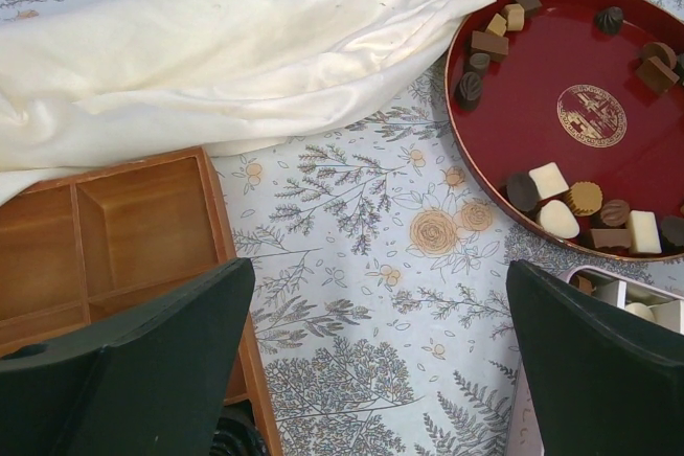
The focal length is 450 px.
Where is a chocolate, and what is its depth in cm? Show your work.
Position in the image: (569, 200)
Endpoints: (564, 198), (602, 198)
Apparent size = 602 - 564 = 38 px
True size: about 3.3 cm
Depth = focal length * true size / apparent size = 450 * 3.3 / 38 = 39.1 cm
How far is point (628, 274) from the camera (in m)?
0.376
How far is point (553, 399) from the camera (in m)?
0.109
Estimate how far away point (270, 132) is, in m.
0.333
